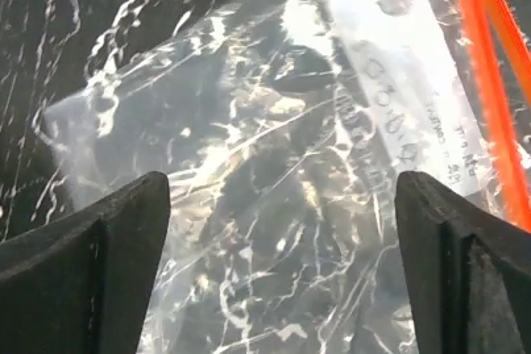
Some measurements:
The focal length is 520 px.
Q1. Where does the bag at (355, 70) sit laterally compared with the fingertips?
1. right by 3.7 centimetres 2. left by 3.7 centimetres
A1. 1

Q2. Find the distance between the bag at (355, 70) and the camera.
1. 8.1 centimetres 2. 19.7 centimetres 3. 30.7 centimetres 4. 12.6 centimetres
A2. 3

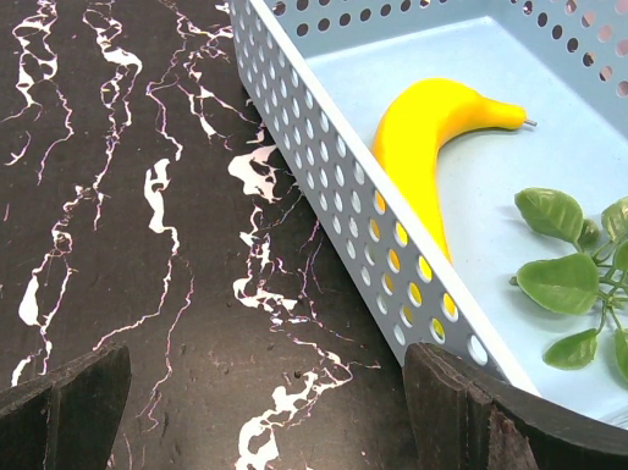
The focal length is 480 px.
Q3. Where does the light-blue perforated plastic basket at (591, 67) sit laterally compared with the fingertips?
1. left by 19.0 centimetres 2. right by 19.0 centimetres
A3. 2

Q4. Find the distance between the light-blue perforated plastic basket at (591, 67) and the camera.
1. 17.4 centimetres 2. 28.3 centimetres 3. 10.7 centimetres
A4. 2

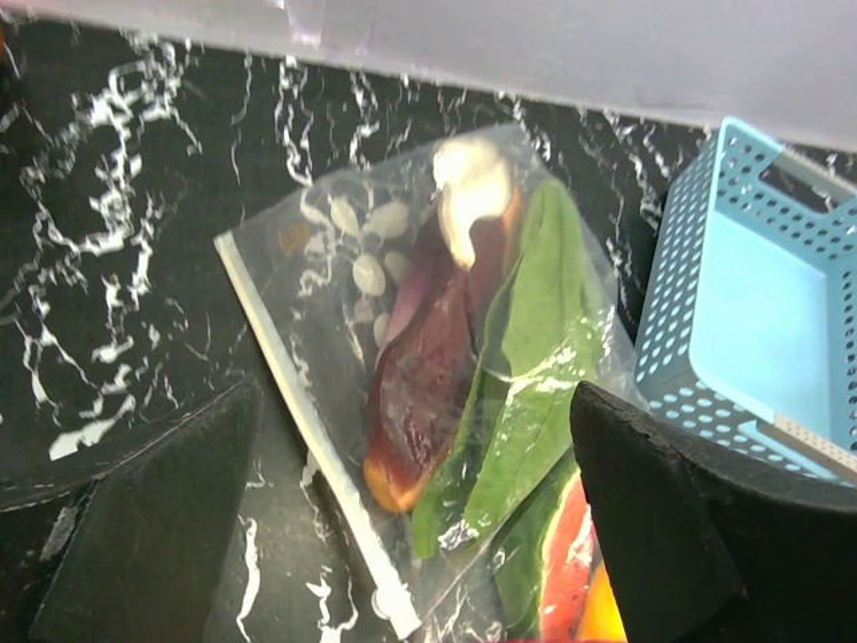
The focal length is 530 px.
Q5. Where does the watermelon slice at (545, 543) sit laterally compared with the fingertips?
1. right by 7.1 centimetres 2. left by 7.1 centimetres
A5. 1

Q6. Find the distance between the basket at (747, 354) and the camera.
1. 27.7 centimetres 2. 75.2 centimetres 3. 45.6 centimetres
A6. 3

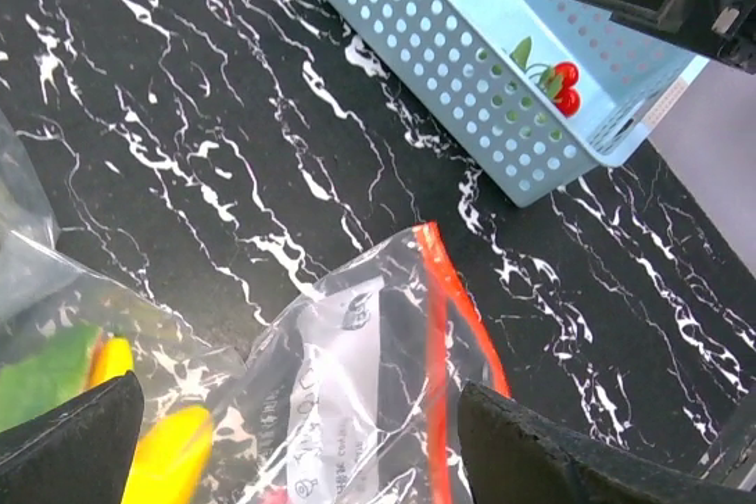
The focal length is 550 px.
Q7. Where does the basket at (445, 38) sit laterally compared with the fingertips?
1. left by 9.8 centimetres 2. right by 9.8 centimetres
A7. 2

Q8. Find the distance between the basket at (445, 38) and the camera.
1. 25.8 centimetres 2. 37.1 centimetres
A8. 2

